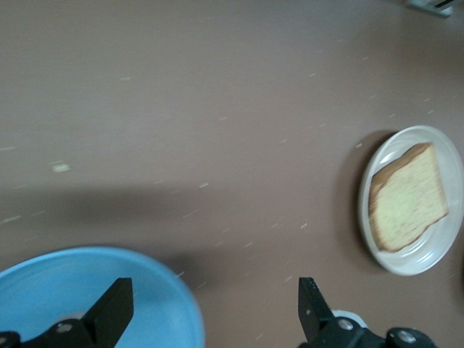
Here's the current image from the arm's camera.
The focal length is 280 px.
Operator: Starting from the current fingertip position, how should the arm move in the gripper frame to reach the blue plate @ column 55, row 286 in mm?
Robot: left 136; down 32; forward 60
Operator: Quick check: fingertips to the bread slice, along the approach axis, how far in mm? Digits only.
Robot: 219
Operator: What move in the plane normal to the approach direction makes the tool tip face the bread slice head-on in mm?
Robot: right 246; up 18
